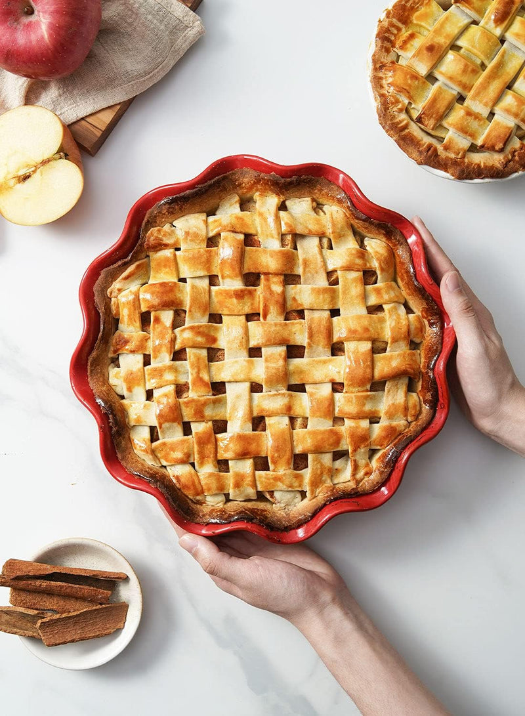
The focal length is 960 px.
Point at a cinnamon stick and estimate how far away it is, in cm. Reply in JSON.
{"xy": [83, 624], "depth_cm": 71.3}
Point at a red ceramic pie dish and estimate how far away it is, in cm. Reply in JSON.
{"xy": [126, 249], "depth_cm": 67.9}
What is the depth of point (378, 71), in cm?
69.0
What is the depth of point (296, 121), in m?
0.743
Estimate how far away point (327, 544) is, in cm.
73.6
